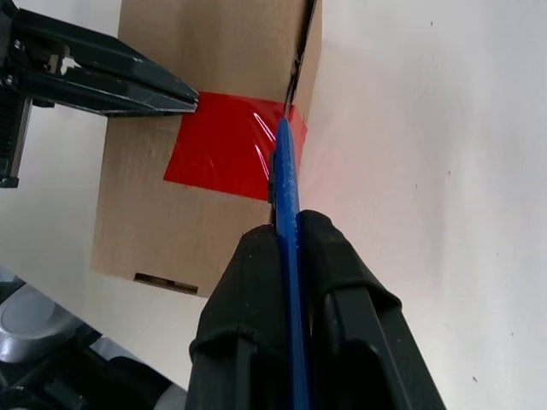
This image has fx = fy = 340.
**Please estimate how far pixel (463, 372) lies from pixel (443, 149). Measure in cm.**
Straight line: 13.4 cm.

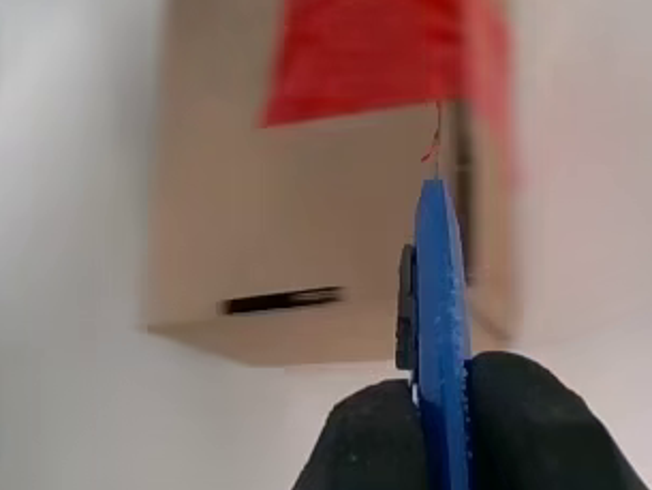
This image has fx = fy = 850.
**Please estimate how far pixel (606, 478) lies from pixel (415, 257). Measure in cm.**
Straight line: 5.0 cm.

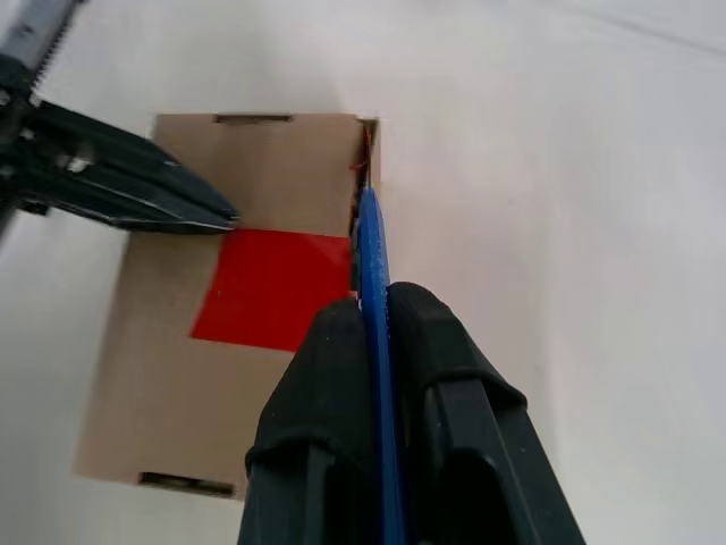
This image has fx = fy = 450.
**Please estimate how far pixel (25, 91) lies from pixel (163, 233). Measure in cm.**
Straight line: 5.8 cm.

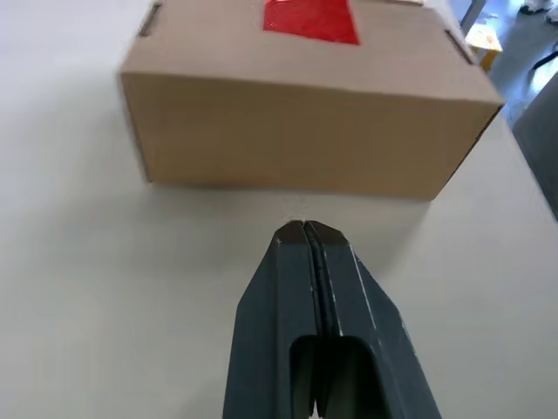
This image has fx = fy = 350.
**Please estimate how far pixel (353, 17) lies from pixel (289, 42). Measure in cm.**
Straight line: 5.1 cm.

